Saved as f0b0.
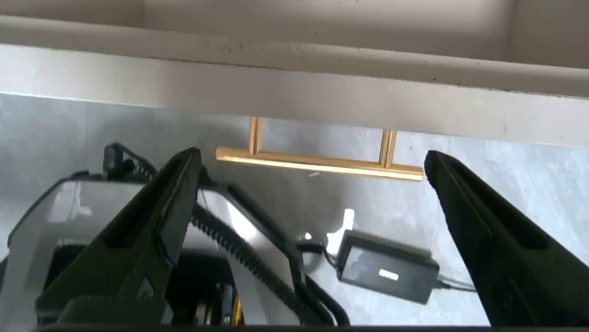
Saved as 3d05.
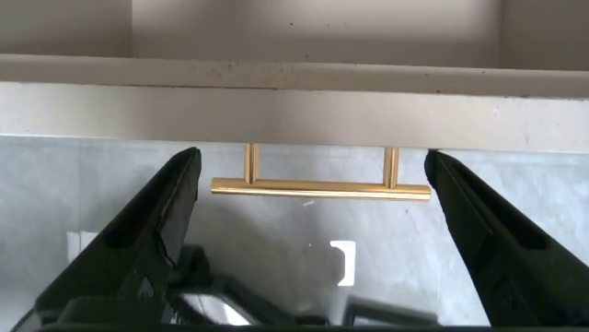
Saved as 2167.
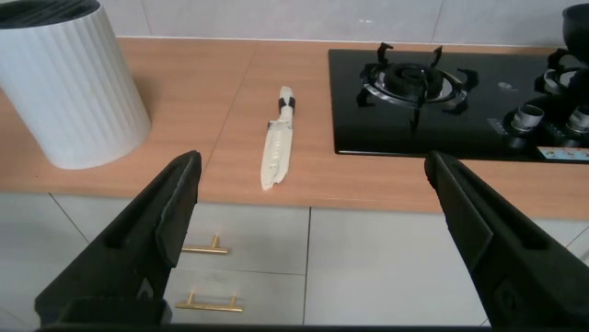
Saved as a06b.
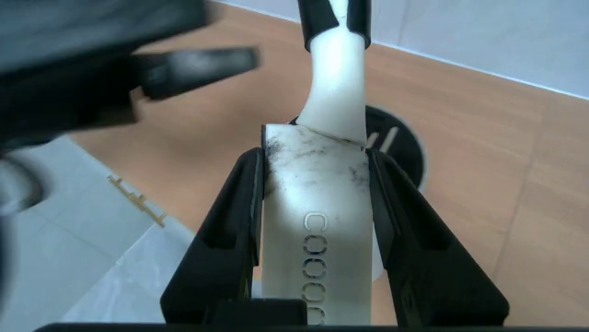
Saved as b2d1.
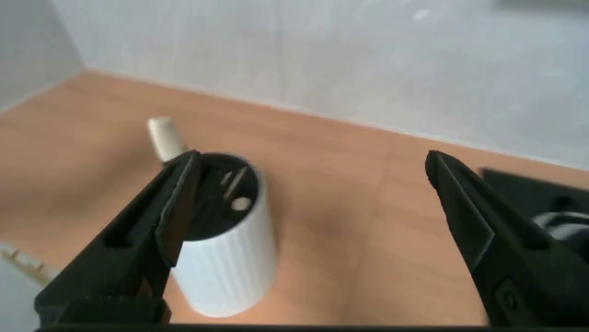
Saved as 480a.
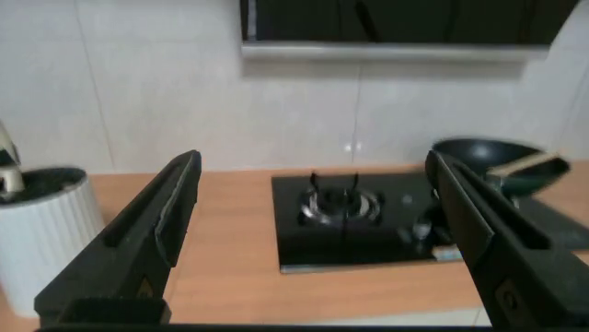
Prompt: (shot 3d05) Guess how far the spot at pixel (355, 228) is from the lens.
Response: 68.1 centimeters

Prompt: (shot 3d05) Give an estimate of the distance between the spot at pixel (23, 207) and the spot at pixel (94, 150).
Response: 21.3 centimeters

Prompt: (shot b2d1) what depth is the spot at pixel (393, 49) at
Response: 62.7 centimeters

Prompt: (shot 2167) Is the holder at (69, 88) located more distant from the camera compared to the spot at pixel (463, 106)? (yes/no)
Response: No

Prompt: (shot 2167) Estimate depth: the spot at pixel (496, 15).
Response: 77.0 centimeters

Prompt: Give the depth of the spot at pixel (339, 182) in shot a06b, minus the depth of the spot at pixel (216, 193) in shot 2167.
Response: -27.2 centimeters

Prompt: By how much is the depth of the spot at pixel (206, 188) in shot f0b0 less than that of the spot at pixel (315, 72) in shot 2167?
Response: 23.5 centimeters

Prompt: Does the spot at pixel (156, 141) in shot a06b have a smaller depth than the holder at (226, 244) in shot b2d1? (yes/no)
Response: No

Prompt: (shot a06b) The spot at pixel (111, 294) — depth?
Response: 125.1 centimeters

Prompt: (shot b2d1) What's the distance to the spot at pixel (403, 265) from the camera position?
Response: 52.1 centimeters

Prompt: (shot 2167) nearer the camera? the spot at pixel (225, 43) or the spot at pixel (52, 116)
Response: The spot at pixel (52, 116)

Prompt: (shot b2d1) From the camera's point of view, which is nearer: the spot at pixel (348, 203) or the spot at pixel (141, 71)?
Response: The spot at pixel (348, 203)

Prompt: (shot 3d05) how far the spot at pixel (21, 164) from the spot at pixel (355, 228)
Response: 77.3 centimeters

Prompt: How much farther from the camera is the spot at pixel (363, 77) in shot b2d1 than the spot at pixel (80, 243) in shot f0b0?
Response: 21.9 centimeters

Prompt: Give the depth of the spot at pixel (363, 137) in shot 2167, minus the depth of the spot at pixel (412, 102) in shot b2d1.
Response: -19.2 centimeters

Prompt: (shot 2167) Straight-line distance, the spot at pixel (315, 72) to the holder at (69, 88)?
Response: 46.5 centimeters

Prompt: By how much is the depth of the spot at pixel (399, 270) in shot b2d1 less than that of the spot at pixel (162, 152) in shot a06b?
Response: 9.9 centimeters

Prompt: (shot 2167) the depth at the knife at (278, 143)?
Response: 45.8 centimeters

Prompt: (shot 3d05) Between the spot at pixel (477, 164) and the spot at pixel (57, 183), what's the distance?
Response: 94.0 centimeters

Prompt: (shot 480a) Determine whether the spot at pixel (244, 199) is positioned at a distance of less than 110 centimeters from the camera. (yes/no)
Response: Yes

